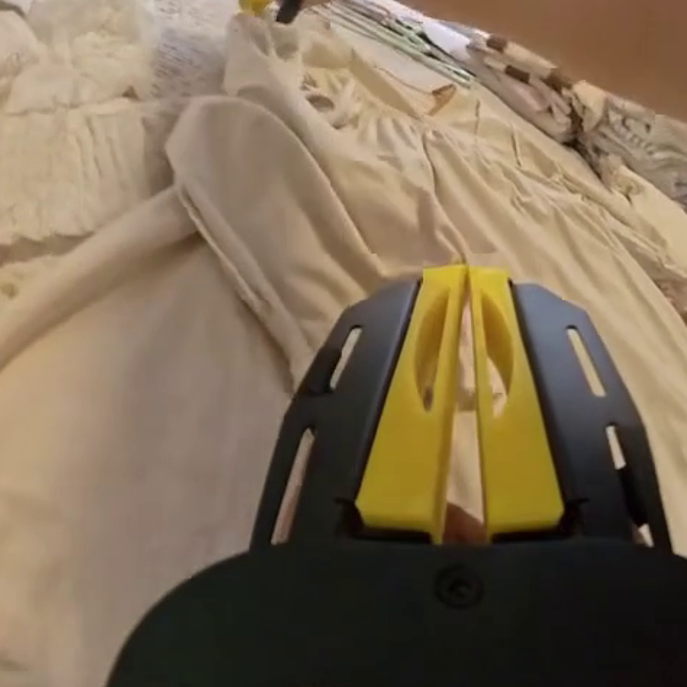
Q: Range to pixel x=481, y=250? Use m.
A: 0.298 meters
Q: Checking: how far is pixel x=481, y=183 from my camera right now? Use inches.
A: 13.7 inches
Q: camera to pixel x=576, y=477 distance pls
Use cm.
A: 6.2 centimeters
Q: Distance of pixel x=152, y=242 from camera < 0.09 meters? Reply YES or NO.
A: NO
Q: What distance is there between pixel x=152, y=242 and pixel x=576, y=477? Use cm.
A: 17.7 centimeters
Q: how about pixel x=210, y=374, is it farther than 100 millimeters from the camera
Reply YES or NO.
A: YES
